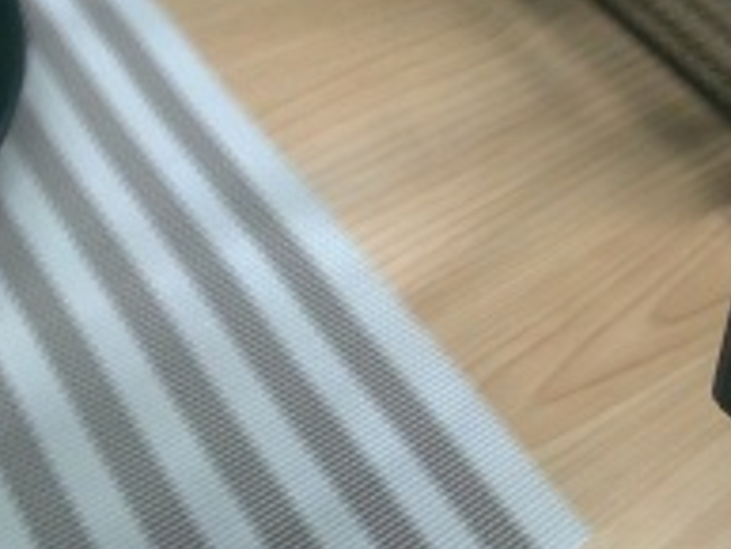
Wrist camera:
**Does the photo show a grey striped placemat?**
Yep.

